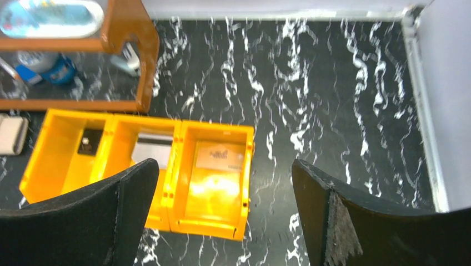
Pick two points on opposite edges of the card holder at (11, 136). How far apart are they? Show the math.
Actual size ≈ 8.0 cm
Edge pixels: (14, 116), (14, 155)
Size in the image = 155 − 116 = 39 px
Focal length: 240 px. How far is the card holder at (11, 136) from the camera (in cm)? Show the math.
Distance from the camera = focal length × actual size ÷ size in the image = 240 × 8.0 ÷ 39 = 49.2 cm
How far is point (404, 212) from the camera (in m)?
0.06
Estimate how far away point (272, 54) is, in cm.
51.7
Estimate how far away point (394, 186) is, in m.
0.43
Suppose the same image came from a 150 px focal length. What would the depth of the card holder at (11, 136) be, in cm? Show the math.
Distance from the camera = focal length × actual size ÷ size in the image = 150 × 8.0 ÷ 39 = 30.8 cm
